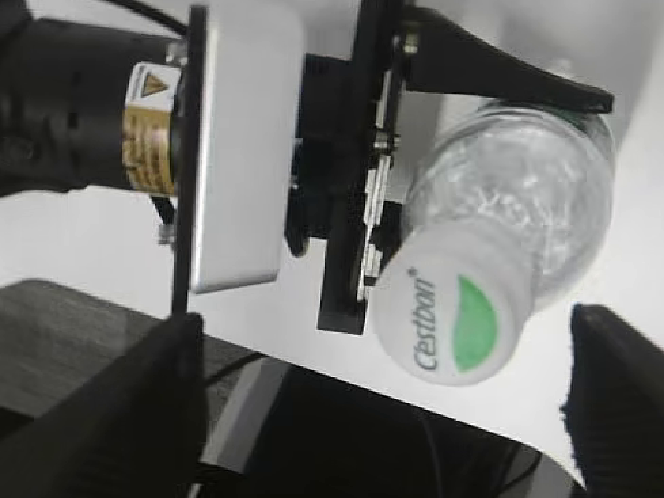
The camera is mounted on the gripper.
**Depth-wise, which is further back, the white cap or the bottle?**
the bottle

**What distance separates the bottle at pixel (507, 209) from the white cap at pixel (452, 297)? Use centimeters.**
4.8 cm

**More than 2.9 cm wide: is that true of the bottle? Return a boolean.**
true

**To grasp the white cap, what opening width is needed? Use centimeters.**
3.0 cm

